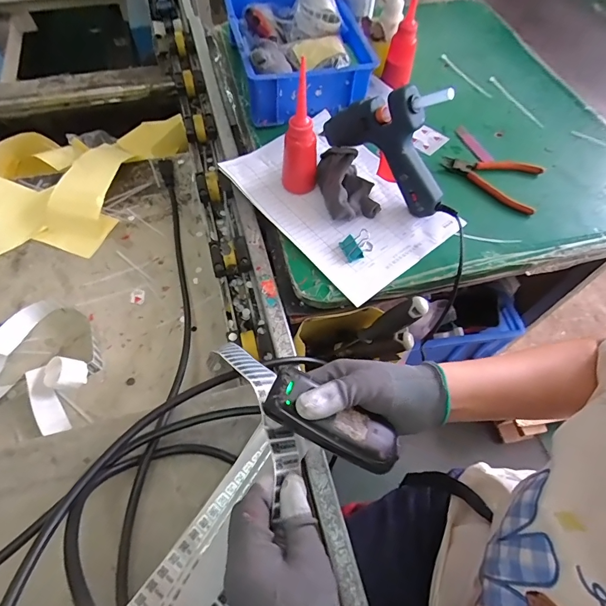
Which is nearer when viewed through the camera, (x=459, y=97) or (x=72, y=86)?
(x=459, y=97)

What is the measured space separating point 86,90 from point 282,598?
1026 mm

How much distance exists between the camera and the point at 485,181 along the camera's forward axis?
56.6 cm

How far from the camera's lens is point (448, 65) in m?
0.748

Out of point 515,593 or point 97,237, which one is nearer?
point 515,593

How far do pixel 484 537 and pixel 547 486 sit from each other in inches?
7.21

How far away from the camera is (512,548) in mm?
259

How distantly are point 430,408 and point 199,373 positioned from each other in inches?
12.07

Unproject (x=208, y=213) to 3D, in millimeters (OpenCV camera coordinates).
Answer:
(-150, -142, 606)

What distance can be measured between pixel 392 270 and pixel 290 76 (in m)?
0.328

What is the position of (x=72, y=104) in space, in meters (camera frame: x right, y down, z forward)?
(-0.526, -0.455, 0.872)

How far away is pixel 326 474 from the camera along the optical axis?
1.230 ft

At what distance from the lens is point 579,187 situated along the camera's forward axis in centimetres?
57.9

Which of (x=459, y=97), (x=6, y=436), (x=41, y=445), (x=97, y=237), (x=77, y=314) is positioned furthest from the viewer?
(x=459, y=97)

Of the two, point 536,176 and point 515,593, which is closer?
point 515,593

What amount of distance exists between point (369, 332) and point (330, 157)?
0.814 ft

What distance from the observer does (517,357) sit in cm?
37.1

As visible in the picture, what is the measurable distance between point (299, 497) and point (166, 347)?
320 millimetres

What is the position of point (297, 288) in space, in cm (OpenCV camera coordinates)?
(-0.6, -1.8, 46.9)

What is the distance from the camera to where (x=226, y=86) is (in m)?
0.743

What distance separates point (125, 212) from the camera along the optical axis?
643mm

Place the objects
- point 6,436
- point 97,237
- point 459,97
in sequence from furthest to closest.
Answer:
point 459,97
point 97,237
point 6,436

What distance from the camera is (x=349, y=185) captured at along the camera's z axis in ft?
1.751
